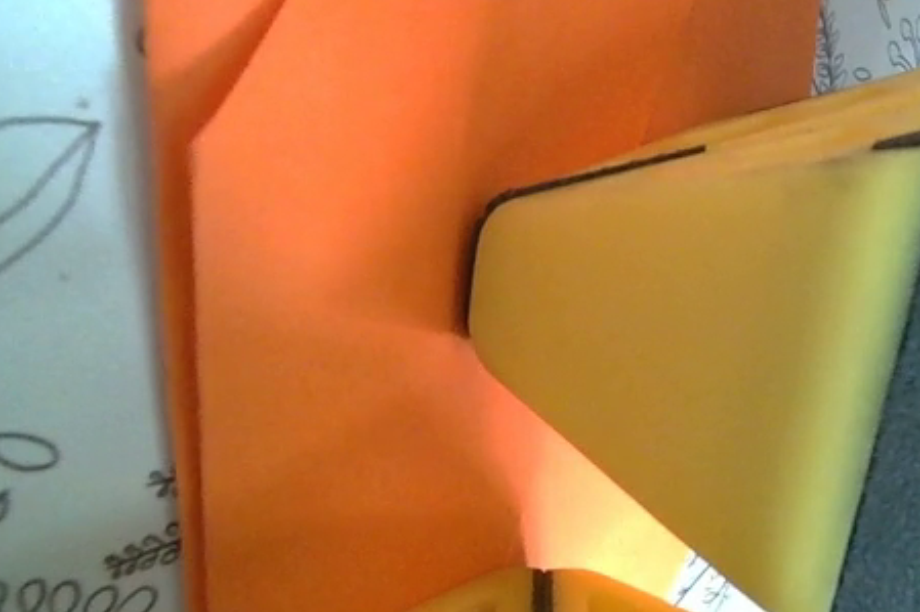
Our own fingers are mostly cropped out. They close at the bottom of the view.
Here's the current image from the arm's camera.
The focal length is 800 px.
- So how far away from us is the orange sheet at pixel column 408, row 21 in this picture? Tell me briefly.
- 6.5cm.
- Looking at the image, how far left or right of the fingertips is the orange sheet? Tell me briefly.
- Should be 1.2cm to the left.
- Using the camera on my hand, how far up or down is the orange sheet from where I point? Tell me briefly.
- 6.5cm up in the wrist view.
